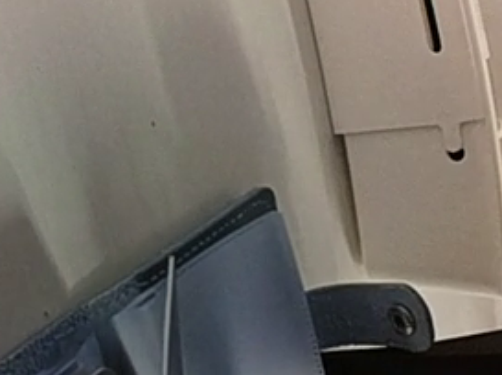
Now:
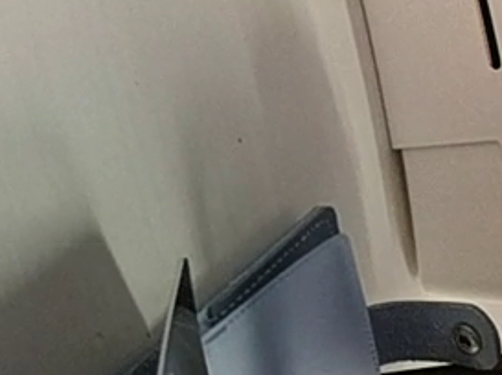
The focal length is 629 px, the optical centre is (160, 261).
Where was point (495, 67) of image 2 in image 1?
[435, 50]
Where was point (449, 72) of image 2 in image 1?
[389, 56]
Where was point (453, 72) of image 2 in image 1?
[393, 56]
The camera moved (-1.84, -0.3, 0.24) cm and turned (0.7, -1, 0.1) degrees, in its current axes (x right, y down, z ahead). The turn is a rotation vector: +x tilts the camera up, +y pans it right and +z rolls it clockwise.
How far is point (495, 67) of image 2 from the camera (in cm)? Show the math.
Same point in image 1: (435, 50)
Lens distortion: too large to triangulate
Depth ≈ 18.6 cm
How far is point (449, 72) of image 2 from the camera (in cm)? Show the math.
Same point in image 1: (389, 56)
Lens distortion: too large to triangulate
Depth ≈ 19.8 cm
